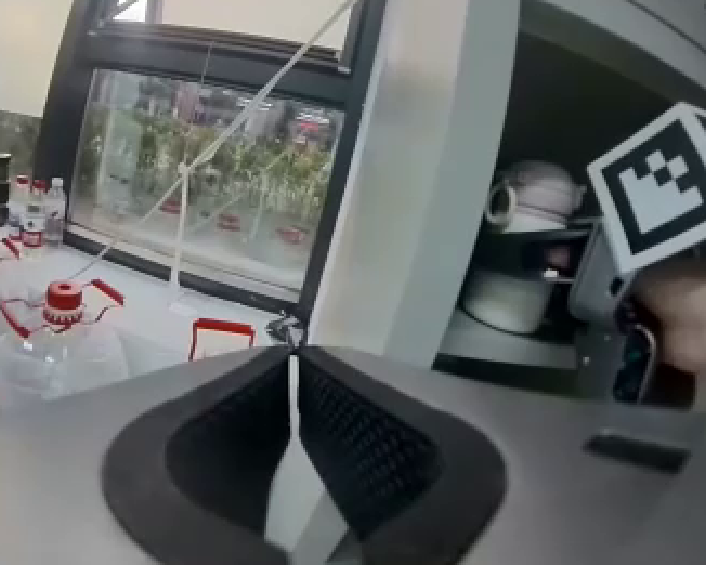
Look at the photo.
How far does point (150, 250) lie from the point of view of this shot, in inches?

Roughly 35.2 in from the viewpoint.

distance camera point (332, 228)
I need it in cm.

Close to 85.0 cm.

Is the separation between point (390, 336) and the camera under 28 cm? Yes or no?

Yes

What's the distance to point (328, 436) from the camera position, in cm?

Close to 10.8 cm.

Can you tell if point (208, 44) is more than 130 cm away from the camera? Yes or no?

No

